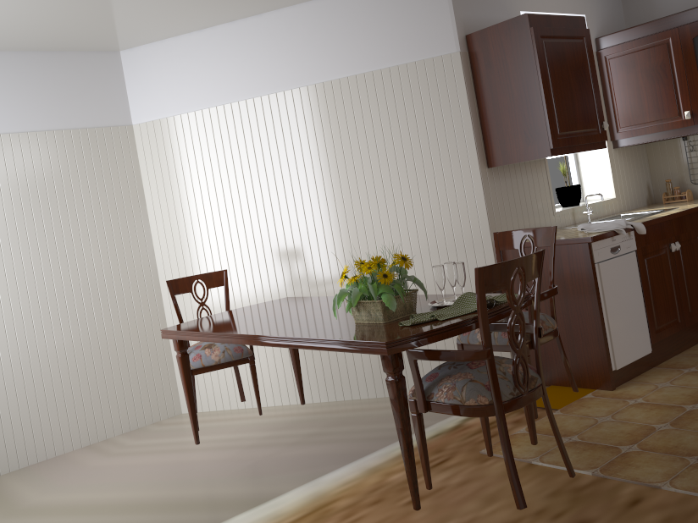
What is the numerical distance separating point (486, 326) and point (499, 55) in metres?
2.29

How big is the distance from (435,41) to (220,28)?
4.55ft

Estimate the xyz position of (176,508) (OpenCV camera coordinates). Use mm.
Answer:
(-760, 1084, 3375)

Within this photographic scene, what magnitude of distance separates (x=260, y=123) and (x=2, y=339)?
6.50 ft

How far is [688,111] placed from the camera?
4.71 metres

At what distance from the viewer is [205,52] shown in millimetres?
4702

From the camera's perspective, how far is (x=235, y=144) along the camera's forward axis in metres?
4.70

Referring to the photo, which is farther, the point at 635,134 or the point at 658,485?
the point at 635,134

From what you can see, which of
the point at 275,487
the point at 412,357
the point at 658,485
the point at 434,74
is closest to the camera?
the point at 412,357

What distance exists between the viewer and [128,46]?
479 centimetres

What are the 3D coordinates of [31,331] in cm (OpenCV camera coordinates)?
(-188, 41, 447)

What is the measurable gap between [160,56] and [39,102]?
0.81m

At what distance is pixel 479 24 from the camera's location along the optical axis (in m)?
4.35

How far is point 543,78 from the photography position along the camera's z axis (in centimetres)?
395

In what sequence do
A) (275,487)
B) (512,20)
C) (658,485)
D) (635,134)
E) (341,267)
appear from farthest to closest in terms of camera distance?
(635,134)
(341,267)
(512,20)
(275,487)
(658,485)

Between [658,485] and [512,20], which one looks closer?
[658,485]

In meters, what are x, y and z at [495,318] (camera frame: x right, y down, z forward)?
(0.49, 0.19, 2.55)

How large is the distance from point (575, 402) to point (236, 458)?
1754 mm

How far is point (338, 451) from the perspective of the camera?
3.76 metres

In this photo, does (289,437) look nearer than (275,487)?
No

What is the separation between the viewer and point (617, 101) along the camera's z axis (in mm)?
5063

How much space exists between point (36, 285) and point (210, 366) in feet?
4.64

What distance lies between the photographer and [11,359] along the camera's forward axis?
4.39 m
